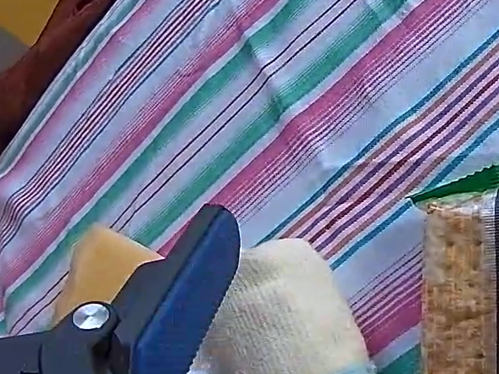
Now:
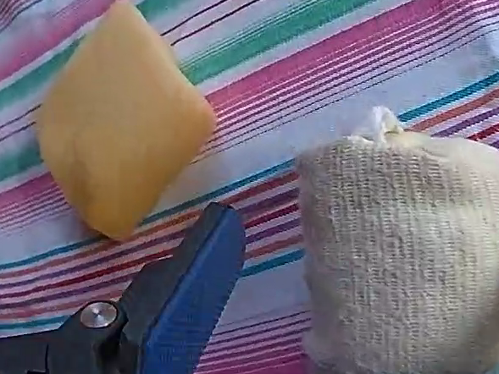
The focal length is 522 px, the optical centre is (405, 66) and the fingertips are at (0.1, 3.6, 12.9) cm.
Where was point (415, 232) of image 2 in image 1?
[250, 303]
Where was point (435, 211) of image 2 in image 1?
[258, 287]
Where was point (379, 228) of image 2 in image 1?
[232, 309]
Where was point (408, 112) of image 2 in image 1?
[279, 225]
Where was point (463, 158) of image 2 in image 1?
[272, 251]
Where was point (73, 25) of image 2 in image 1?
[65, 220]
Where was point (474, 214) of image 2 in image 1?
[278, 282]
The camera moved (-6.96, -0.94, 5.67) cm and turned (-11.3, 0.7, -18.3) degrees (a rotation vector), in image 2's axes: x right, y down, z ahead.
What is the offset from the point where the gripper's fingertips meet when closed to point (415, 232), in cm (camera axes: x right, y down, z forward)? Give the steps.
Same point in image 1: (250, 303)
Lens distortion: too large to triangulate
Depth ≈ 10.8 cm
Right of the camera ≈ 0.2 cm
Down from the camera ≈ 3.6 cm
From the fingertips = (right, down, depth) - fingertips = (0.2, 3.6, 10.8) - (0.1, 3.6, 12.9) = (0.1, 0.0, -2.1) cm
Between the fingers? yes
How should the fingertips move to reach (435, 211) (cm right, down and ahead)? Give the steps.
Same point in image 1: (258, 287)
Lens distortion: too large to triangulate
Depth ≈ 11.1 cm
Right of the camera = (x - centre x) · depth / focal length = (435 - 405) · 11.1 / 522 = 0.6 cm
Down from the camera = (y - centre y) · depth / focal length = (211 - 66) · 11.1 / 522 = 3.1 cm
From the fingertips = (right, down, depth) - fingertips = (0.6, 3.1, 11.1) - (0.1, 3.6, 12.9) = (0.5, -0.5, -1.8) cm
Between the fingers? yes
